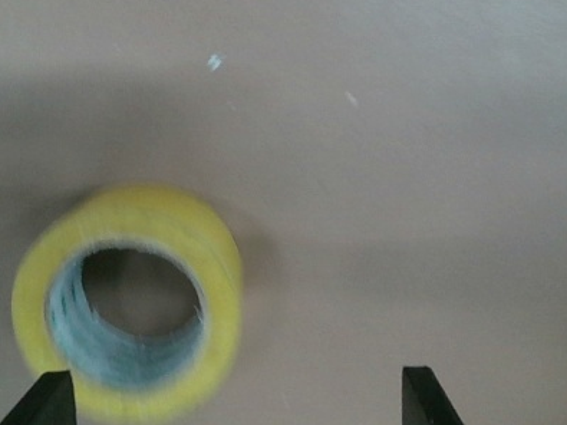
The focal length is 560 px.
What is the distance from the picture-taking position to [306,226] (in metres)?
0.301

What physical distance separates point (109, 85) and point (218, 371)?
0.151 meters

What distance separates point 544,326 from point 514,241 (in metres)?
0.055

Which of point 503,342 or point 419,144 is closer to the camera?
point 419,144

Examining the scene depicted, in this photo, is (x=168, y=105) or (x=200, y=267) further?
(x=168, y=105)

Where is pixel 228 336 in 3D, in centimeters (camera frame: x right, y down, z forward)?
(-2.6, 5.8, 26.5)

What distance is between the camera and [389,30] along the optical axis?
274mm

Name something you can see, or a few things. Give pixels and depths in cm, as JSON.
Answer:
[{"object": "tape", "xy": [131, 303], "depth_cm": 30.7}]

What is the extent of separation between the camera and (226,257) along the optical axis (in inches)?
10.78

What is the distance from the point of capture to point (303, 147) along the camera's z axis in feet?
0.948

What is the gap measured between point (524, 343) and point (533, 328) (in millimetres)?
11

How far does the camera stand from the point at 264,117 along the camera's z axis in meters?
0.284

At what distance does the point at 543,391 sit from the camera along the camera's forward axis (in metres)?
0.333

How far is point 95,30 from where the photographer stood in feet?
0.883

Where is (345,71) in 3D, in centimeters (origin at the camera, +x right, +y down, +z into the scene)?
(3.1, -7.2, 27.9)

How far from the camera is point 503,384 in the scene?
33.1 centimetres

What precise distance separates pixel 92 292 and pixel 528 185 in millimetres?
243
